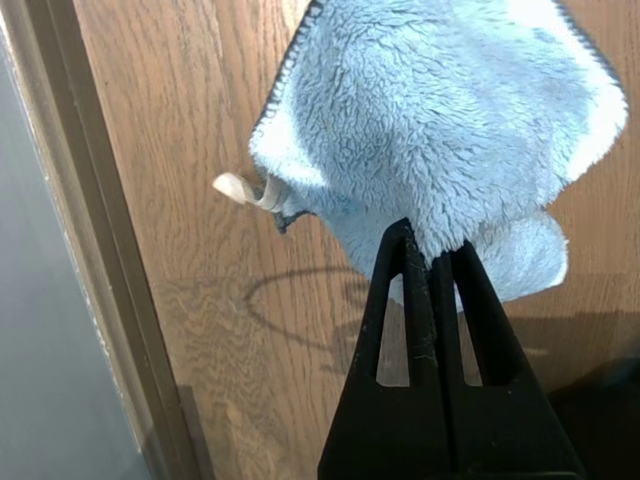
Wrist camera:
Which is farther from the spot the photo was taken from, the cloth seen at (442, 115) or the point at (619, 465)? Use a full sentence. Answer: Between the cloth seen at (442, 115) and the point at (619, 465), the more distant from the lens is the point at (619, 465).
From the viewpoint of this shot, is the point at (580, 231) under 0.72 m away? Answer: yes
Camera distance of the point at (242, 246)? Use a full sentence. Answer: Seen from the camera, the point at (242, 246) lies at a depth of 0.516 m.
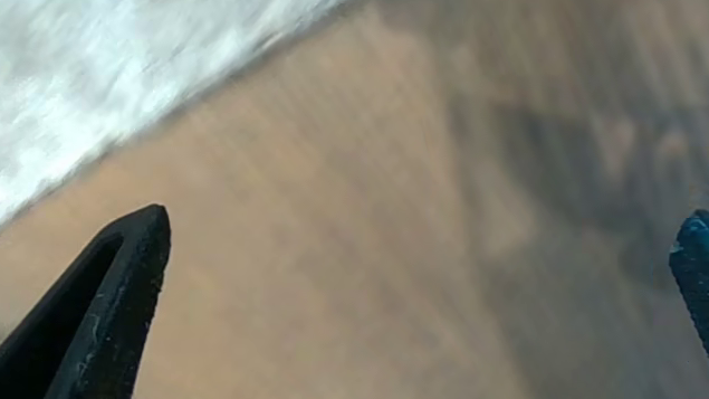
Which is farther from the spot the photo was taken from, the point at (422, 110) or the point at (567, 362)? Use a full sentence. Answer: Between the point at (422, 110) and the point at (567, 362), the more distant from the lens is the point at (567, 362).
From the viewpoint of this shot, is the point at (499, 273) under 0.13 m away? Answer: no
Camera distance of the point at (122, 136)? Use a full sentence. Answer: Seen from the camera, the point at (122, 136) lies at a depth of 0.233 m.
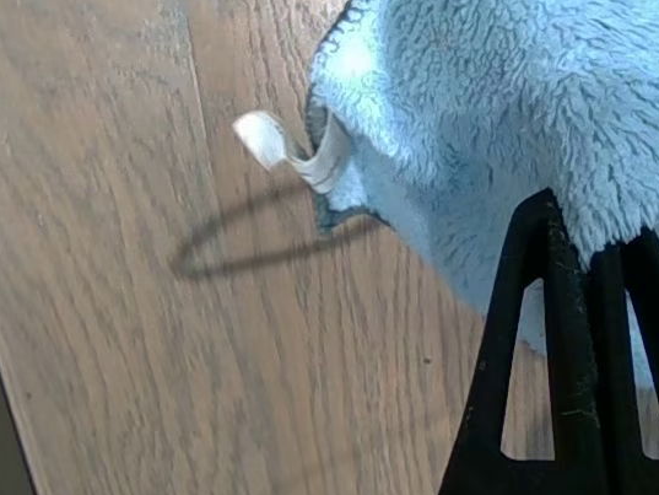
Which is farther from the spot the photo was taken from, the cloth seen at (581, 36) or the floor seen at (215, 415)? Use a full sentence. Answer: Between the cloth seen at (581, 36) and the floor seen at (215, 415), the more distant from the lens is the floor.
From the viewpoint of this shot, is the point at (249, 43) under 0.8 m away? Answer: yes
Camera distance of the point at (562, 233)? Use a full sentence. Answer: Seen from the camera, the point at (562, 233) lies at a depth of 0.121 m.
